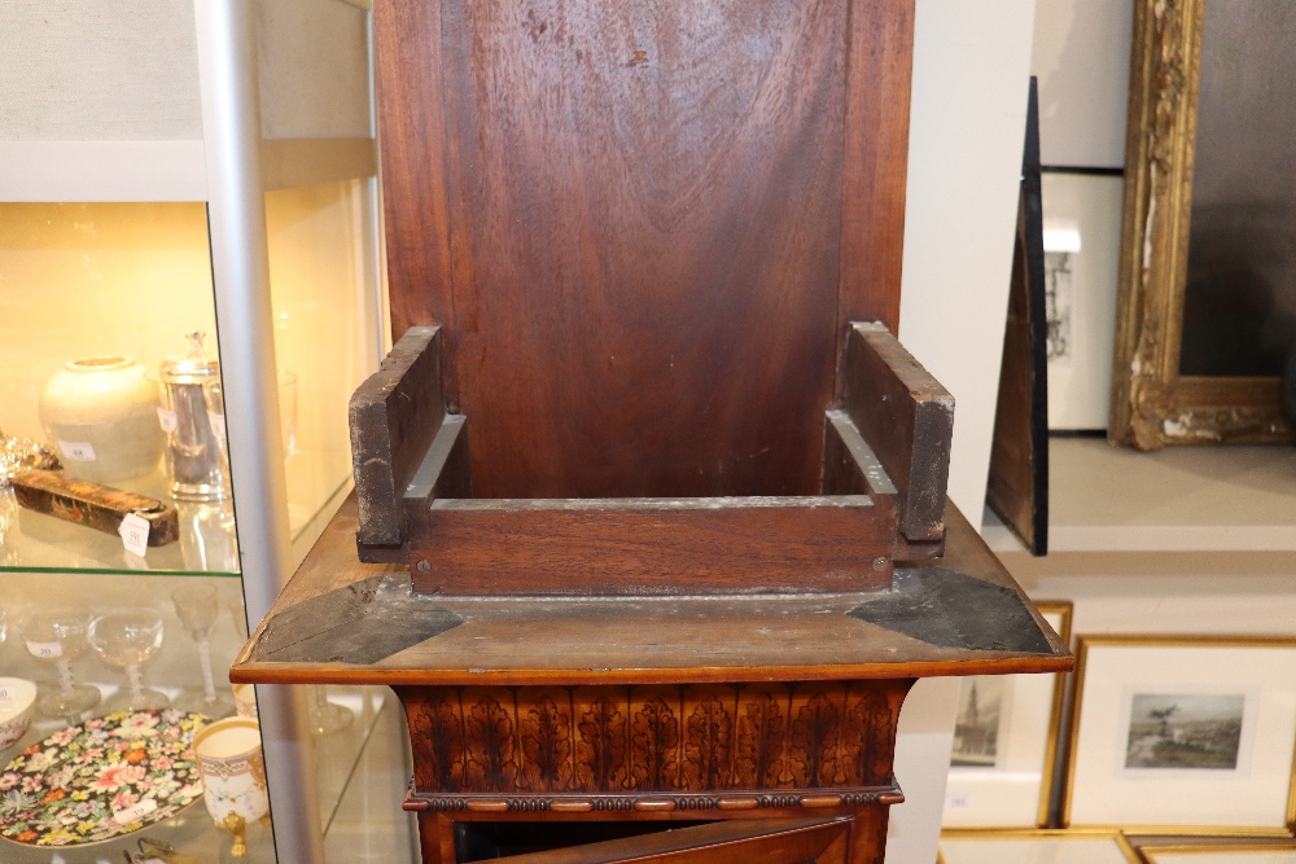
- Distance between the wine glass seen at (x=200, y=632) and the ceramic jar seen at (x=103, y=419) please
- Approximately 18.1 cm
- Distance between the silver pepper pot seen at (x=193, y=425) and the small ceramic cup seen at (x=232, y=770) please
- Approximately 25.8 cm
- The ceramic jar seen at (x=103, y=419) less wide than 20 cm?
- Yes
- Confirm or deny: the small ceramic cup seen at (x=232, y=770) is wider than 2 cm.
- Yes
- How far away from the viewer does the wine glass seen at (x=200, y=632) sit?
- Approximately 120.9 cm
